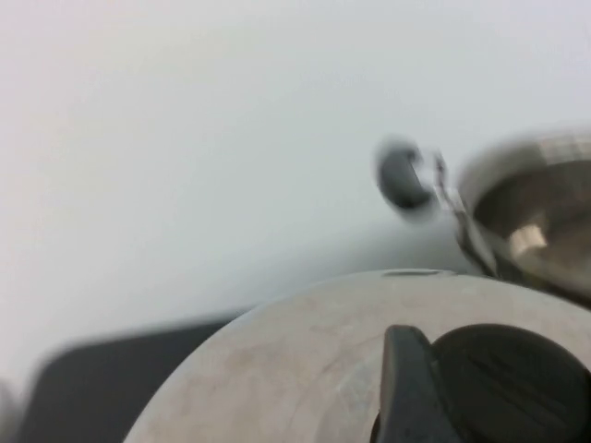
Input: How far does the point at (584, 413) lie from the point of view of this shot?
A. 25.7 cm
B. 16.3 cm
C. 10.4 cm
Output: C. 10.4 cm
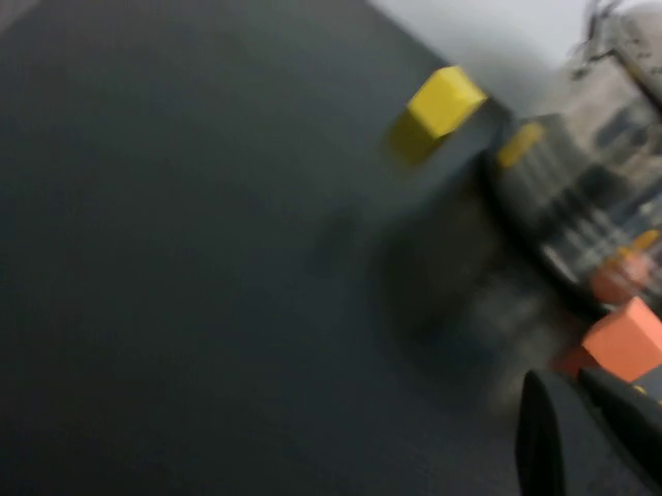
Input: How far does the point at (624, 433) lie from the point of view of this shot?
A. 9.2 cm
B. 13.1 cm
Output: A. 9.2 cm
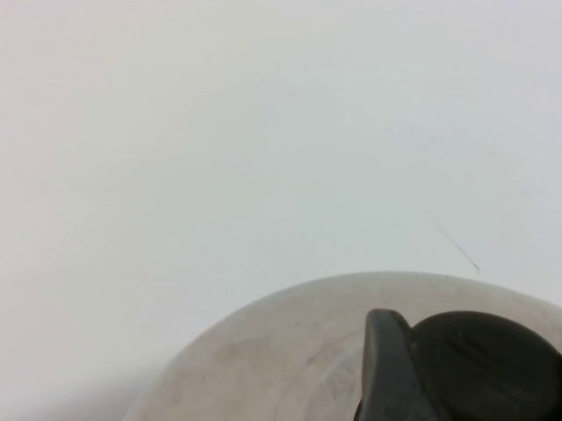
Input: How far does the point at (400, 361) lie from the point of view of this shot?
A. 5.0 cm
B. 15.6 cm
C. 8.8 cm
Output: C. 8.8 cm
